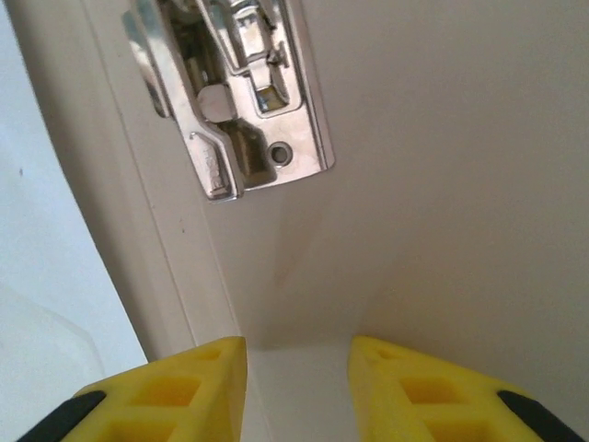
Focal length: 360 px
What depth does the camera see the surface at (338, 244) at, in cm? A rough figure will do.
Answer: 8 cm
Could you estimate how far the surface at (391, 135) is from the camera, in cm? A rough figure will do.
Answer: 7 cm
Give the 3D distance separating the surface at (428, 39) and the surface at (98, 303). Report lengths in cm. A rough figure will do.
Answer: 12 cm
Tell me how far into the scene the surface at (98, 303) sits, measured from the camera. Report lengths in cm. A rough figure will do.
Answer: 12 cm
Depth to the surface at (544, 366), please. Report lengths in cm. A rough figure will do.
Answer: 8 cm
